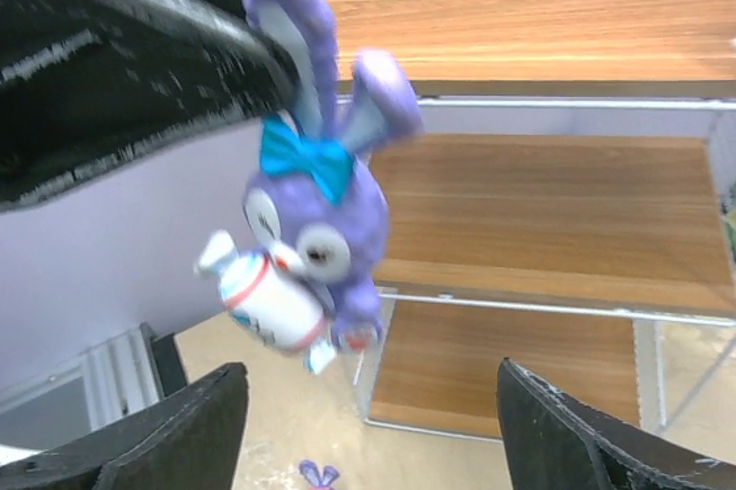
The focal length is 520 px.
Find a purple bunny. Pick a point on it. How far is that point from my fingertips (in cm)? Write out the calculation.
Where the fingertips would meet: pixel (368, 372), depth ≈ 14.9 cm
Purple bunny: pixel (315, 205), depth ≈ 11.2 cm
Ahead = object depth − fingertip depth = 11.2 − 14.9 = -3.7 cm
Right of the fingertips ≈ -1.1 cm
Down from the fingertips ≈ -4.1 cm
Total distance = √(ahead² + right² + down²) = √((-3.7)² + (-1.1)² + (-4.1)²) = 5.6 cm
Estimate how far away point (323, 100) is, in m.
0.101
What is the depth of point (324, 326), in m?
0.130
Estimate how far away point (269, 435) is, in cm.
60.9
